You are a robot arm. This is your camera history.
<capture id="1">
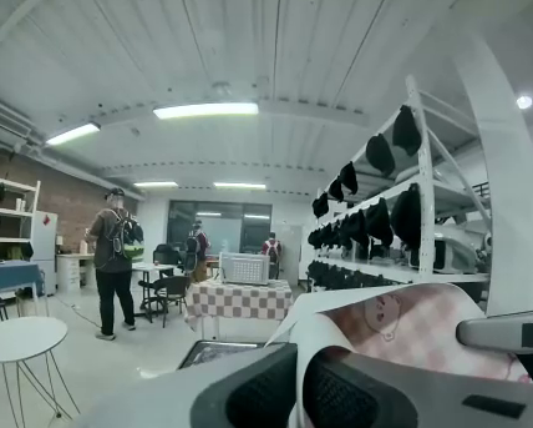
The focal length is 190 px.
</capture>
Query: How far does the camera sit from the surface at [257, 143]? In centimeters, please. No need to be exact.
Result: around 339 cm
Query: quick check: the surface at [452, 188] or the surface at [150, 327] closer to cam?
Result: the surface at [452, 188]
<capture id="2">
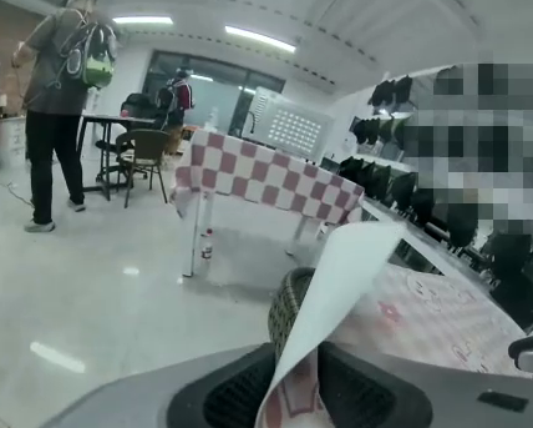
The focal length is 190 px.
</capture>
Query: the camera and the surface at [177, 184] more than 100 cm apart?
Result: no
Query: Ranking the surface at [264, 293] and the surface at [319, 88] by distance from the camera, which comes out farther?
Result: the surface at [319, 88]
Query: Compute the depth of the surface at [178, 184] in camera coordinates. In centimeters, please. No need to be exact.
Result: around 75 cm
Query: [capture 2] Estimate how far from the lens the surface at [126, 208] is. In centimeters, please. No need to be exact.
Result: around 155 cm
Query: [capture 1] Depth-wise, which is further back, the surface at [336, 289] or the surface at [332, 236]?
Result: the surface at [332, 236]
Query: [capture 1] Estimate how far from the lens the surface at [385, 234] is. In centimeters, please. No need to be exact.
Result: around 83 cm
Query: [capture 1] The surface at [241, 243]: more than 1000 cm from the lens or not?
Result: no
